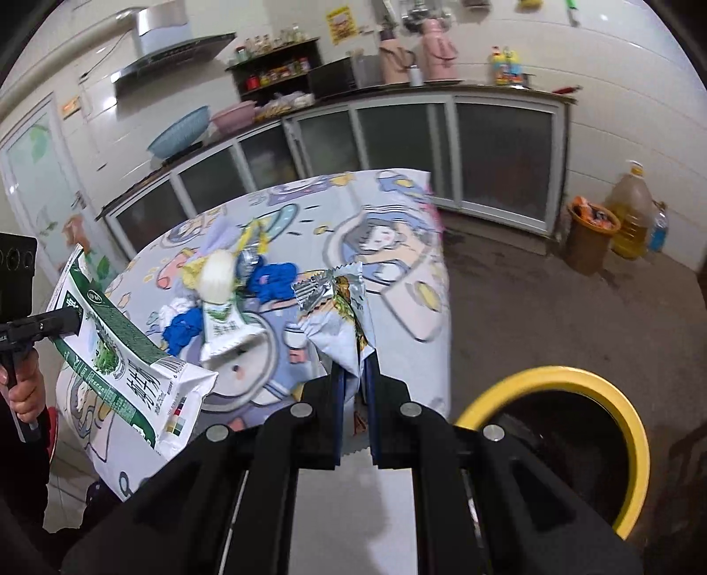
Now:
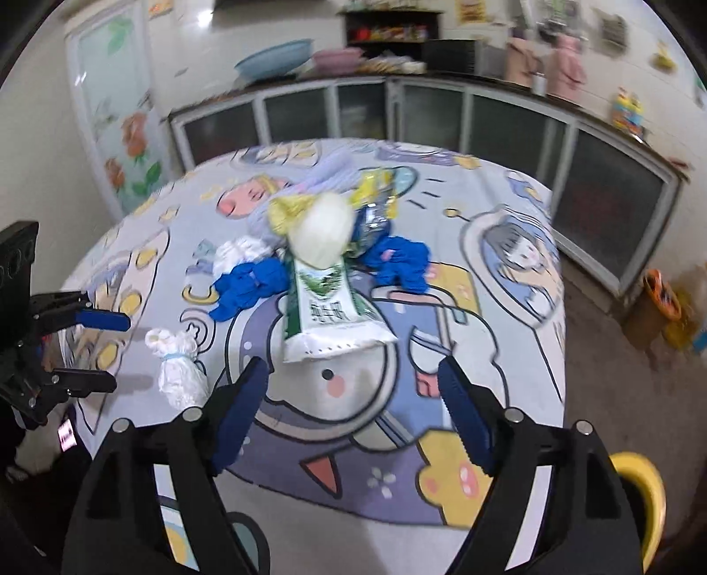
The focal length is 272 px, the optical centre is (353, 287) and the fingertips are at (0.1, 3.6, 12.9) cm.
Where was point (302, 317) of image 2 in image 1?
[208, 335]
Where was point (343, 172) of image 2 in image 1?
[226, 231]
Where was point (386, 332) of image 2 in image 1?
[258, 328]
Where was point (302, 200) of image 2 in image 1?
[200, 262]
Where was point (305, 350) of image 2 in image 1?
[210, 353]
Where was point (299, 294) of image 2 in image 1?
[206, 322]
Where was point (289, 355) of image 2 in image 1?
[203, 358]
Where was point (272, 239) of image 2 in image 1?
[190, 294]
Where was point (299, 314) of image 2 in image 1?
[205, 334]
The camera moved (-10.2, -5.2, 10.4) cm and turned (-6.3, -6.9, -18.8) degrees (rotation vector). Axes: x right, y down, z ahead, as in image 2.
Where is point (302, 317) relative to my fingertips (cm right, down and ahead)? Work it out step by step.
In image 1: (208, 335)
Lens distortion: too large to triangulate
Depth by eye ≈ 20.2 cm
Right of the camera = (x - centre x) · depth / focal length = (302 - 353) · 20.2 / 272 = -3.8 cm
Down from the camera = (y - centre y) · depth / focal length = (317 - 287) · 20.2 / 272 = 2.2 cm
Offset = (right, down, depth) - fingertips = (-3.8, 2.2, 20.2) - (0.1, 3.6, 12.9) = (-3.9, -1.4, 7.3) cm
Between the fingers? no
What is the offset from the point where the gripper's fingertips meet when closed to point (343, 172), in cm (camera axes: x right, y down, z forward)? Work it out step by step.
In image 1: (226, 231)
Lens distortion: too large to triangulate
Depth by eye ≈ 30.8 cm
Right of the camera ≈ -1.1 cm
Down from the camera ≈ -13.9 cm
Offset = (right, down, depth) - fingertips = (-1.1, -13.9, 30.8) - (0.1, 3.6, 12.9) = (-1.2, -17.5, 17.9) cm
Between the fingers? no
